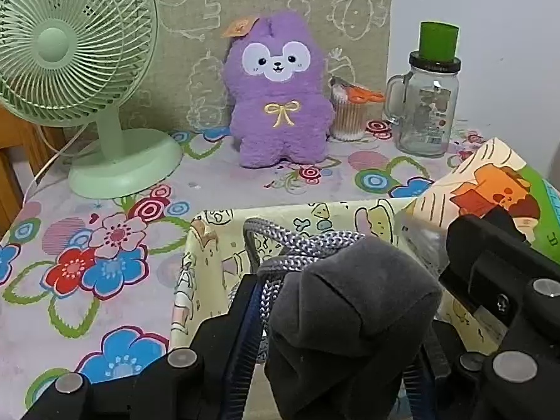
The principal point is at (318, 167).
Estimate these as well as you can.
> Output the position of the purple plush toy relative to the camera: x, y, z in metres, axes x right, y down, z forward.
[-0.066, -0.148, 0.481]
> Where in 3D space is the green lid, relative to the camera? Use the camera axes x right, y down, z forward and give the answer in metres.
[0.147, -0.193, 0.462]
